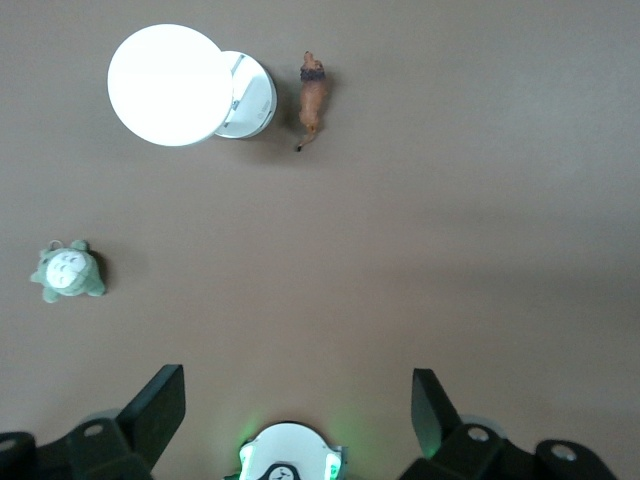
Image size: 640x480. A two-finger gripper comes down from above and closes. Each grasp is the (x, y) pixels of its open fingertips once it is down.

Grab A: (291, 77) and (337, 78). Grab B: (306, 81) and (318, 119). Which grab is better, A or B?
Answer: A

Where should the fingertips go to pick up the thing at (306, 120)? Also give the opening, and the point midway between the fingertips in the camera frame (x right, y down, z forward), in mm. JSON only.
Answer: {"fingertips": [[293, 97], [331, 101]], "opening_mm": 53, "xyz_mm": [-15, -200, 534]}

